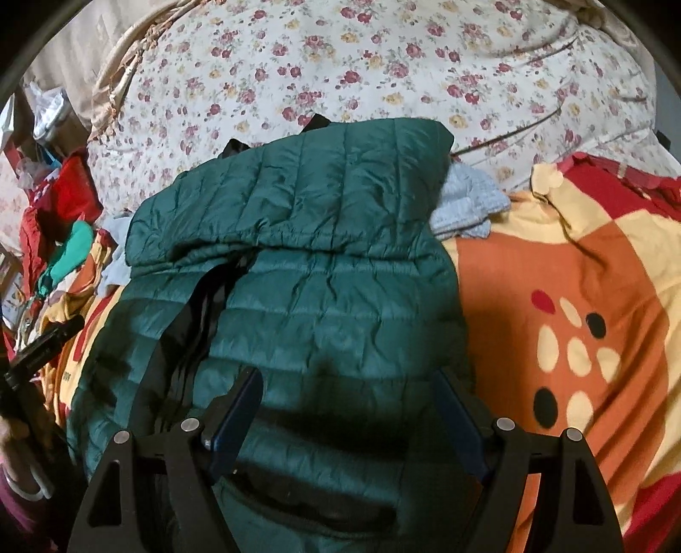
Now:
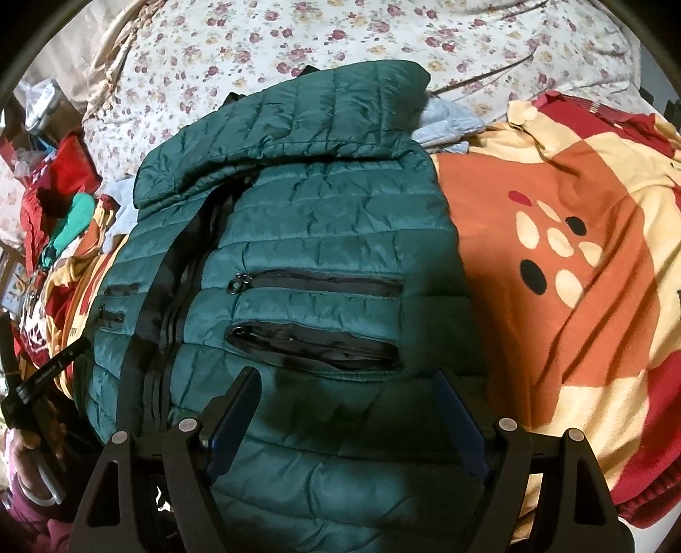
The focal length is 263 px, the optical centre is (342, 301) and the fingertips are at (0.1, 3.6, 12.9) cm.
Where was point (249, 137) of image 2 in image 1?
[243, 215]
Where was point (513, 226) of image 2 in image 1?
[533, 346]
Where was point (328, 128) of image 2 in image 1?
[335, 216]
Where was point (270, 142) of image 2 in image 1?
[266, 226]
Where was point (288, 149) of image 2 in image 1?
[288, 240]
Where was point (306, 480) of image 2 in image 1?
out of view
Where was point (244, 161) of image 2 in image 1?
[238, 242]
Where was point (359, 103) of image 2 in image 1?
[372, 179]
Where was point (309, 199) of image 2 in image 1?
[310, 313]
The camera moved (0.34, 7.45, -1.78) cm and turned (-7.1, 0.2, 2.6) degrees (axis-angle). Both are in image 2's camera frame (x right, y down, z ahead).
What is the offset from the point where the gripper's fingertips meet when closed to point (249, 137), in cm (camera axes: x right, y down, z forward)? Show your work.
Same point in image 1: (243, 215)
Lens distortion: too large to triangulate
Depth ~ 23.1 cm
Right of the camera ~ -10.1 cm
Down from the camera ~ -17.7 cm
From the fingertips = (right, down, depth) - fingertips = (-10.1, -17.7, 23.1) - (0.1, 3.6, 12.9) = (-10.2, -21.3, 10.2) cm
Would closing now pinch that exact spot? no
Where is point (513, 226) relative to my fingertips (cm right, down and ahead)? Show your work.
Same point in image 1: (533, 346)
Lens distortion: too large to triangulate
Depth ~ 18.8 cm
Right of the camera ~ 15.0 cm
Down from the camera ~ -6.5 cm
From the fingertips = (right, down, depth) - fingertips = (15.0, -6.5, 18.8) - (0.1, 3.6, 12.9) = (14.9, -10.1, 5.9) cm
Would closing now pinch that exact spot? no
